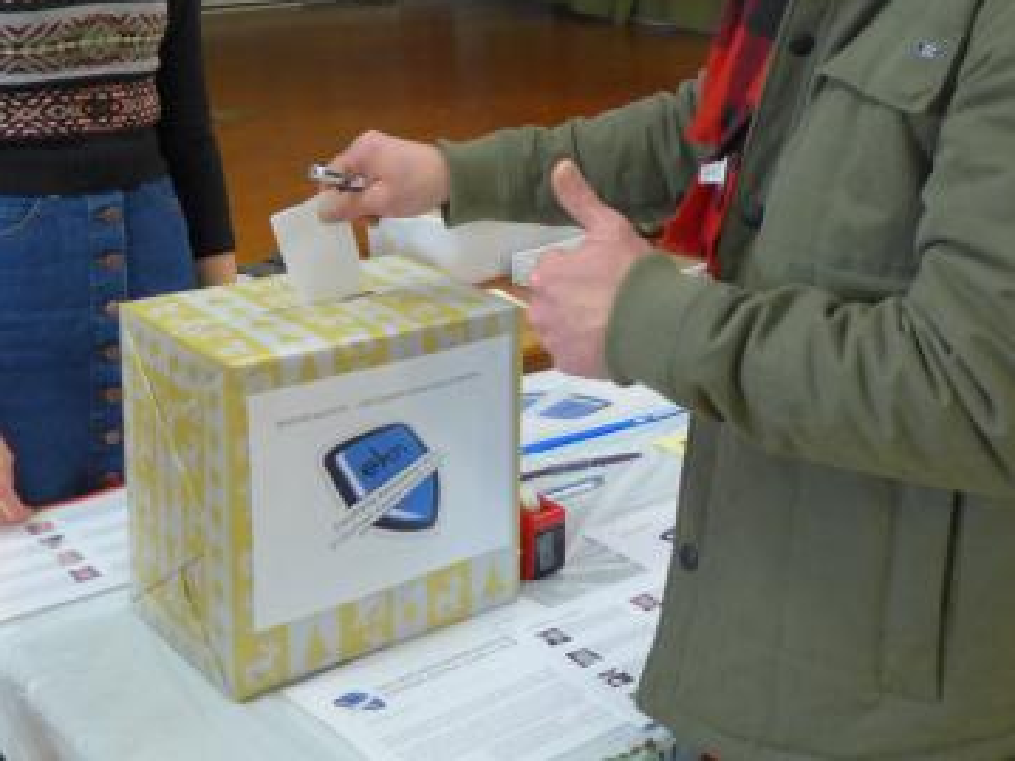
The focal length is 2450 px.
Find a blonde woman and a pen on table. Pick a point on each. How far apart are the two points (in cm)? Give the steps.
Blonde woman: pixel (29, 97), depth ≈ 278.4 cm
Pen on table: pixel (581, 465), depth ≈ 277.9 cm
Offset across the image ≈ 75.1 cm
Depth offset = 278.4 - 277.9 = 0.5 cm
Distance = √(offset across the image² + depth offset²) = √(75.1² + 0.5²) = 75.1 cm
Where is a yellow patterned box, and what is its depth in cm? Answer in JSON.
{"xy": [320, 468], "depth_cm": 222.6}
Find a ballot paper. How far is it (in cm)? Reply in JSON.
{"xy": [24, 561], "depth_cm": 249.1}
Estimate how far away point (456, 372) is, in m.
2.320
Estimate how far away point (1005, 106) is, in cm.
189.7
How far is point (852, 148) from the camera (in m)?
1.987
